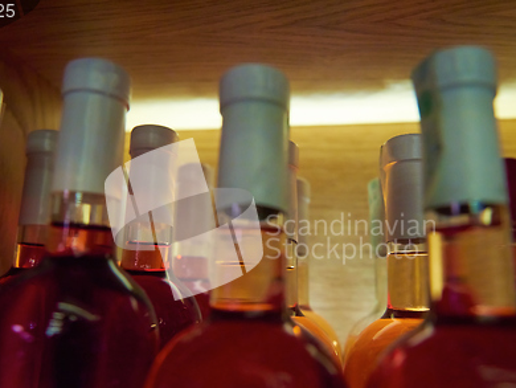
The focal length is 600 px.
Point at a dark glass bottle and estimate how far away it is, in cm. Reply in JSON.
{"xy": [155, 231], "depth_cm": 35.4}
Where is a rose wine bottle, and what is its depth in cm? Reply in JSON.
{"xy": [250, 301], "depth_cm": 25.0}
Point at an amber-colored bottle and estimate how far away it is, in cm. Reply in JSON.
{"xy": [72, 294], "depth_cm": 25.4}
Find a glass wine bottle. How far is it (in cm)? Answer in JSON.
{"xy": [397, 258], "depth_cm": 34.3}
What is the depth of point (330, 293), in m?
0.452
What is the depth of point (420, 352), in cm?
22.2
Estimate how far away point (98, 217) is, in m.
0.268
